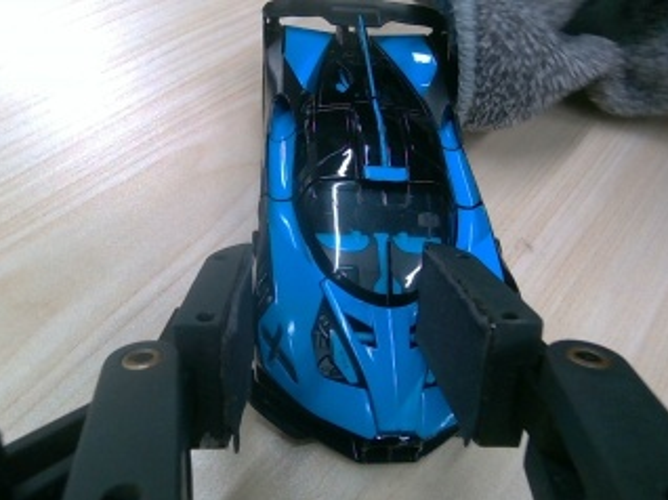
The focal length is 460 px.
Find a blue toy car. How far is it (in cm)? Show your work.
Pixel: (370, 194)
Endpoints: (259, 230), (490, 233)
Span in the image = √((490 - 259)² + (233 - 230)²) = 231 px
Actual span ≈ 5.6 cm
Distance from the camera = focal length × actual span / span in the image = 460 × 5.6 / 231 = 11.2 cm
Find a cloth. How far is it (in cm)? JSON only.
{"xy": [645, 53], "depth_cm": 16.6}
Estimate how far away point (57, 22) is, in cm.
20.3
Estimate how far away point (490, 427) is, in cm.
7.2
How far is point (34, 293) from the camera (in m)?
0.131
